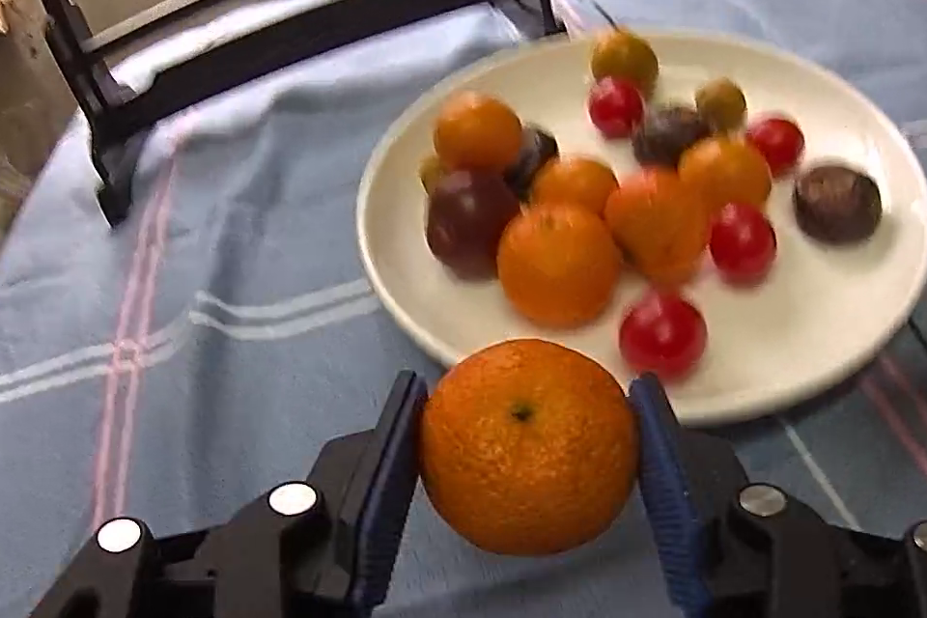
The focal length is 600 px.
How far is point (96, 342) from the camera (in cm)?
25.5
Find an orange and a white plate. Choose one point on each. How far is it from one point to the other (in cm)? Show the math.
Orange: at (525, 427), depth ≈ 9.9 cm
White plate: at (826, 309), depth ≈ 21.2 cm
Difference across the image ≈ 11.9 cm
Depth difference = 21.2 - 9.9 = 11.3 cm
Total distance = sqrt(difference across the image^2 + depth difference^2) = sqrt(11.9^2 + 11.3^2) = 16.4 cm
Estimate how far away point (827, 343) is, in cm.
19.2
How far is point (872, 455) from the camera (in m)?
0.17
